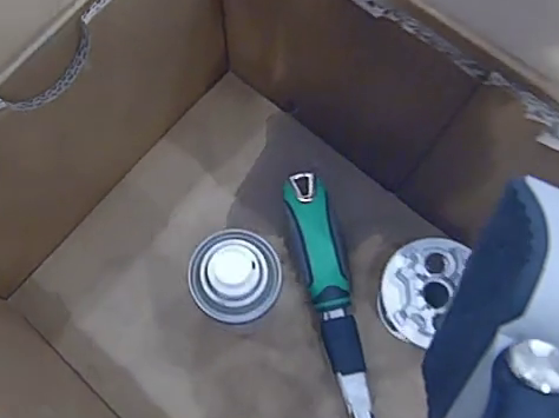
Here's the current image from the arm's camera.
Should the operator aim the camera further right or left to push the metal disc out of the frame sooner?
Answer:
Left.
Sliding the metal disc straight sideways out of the frame, which way is the longer trip, left or right?
Answer:
Left.
